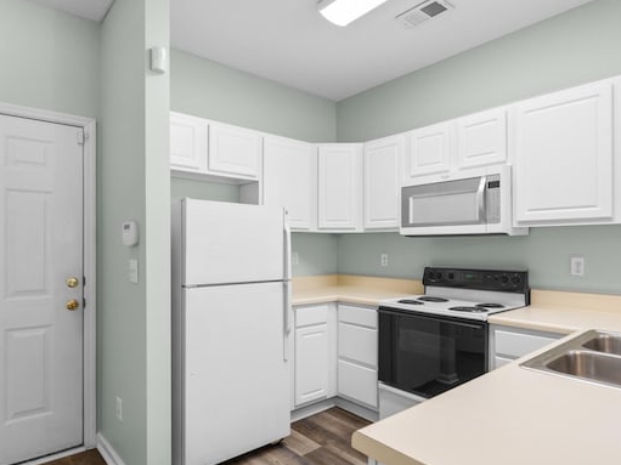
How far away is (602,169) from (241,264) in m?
2.05

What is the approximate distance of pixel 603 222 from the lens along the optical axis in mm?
2184

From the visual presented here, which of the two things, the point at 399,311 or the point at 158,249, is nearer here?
the point at 158,249

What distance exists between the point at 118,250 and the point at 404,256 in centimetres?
227

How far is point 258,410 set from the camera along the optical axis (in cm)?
245

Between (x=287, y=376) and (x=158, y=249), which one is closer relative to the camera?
(x=158, y=249)

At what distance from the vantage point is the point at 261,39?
2947 mm

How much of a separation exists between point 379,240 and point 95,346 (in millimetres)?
2413

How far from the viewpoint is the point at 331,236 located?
13.3ft

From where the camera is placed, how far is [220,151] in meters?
2.99

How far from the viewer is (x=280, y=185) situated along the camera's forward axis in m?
3.34

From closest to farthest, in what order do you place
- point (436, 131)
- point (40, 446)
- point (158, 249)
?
point (158, 249) → point (40, 446) → point (436, 131)

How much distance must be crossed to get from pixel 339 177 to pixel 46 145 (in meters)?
2.16

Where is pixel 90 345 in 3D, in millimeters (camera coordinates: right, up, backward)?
(-1399, -720, -2534)

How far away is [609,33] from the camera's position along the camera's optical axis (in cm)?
244

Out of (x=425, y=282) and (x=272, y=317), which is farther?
(x=425, y=282)

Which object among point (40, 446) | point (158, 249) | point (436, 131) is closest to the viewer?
point (158, 249)

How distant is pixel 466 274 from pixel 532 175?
0.86 m

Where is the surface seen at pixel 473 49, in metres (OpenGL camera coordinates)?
(1.23, 1.38, -3.08)

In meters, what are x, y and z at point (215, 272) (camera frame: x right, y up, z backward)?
(-0.54, -0.23, -2.29)

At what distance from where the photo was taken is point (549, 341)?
1998 mm

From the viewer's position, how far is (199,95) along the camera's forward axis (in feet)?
10.5

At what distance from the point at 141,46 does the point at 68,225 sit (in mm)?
1209
